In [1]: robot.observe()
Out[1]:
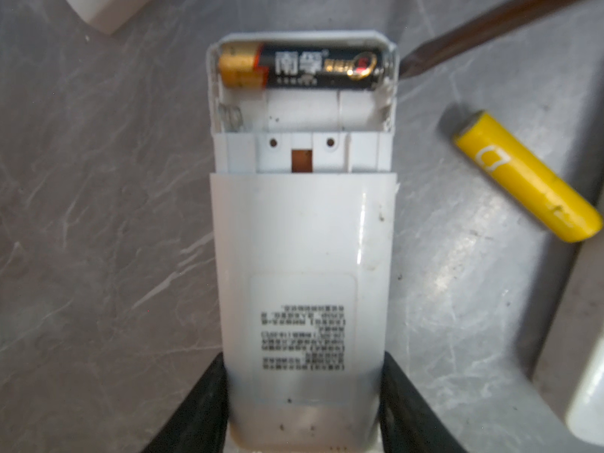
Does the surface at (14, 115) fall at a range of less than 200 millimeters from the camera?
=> yes
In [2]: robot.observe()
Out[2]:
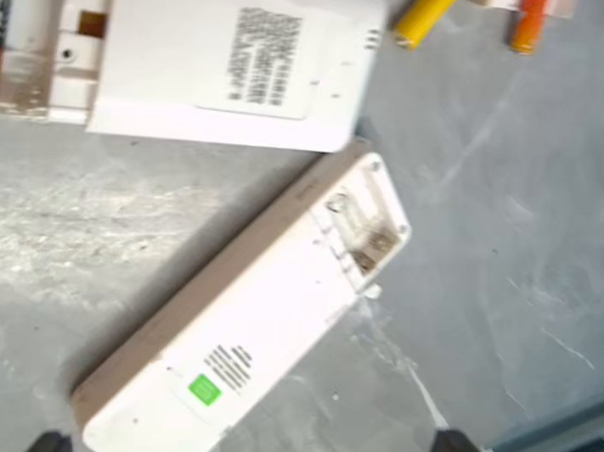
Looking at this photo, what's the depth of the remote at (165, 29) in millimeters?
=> 142
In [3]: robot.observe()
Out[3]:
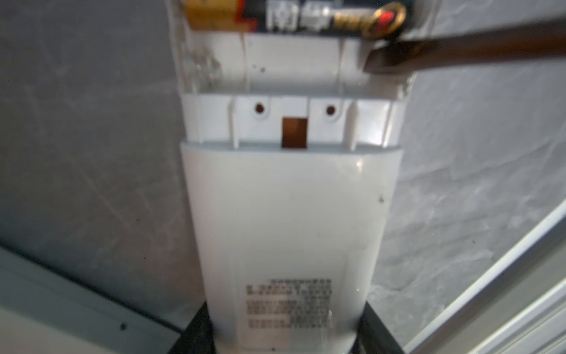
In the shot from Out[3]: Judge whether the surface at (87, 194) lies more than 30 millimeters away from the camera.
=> yes
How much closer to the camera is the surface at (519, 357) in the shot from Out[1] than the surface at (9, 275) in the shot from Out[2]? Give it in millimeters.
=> 78
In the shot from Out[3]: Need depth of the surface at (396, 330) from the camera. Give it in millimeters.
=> 113
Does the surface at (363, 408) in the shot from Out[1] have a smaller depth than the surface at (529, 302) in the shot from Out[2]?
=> yes
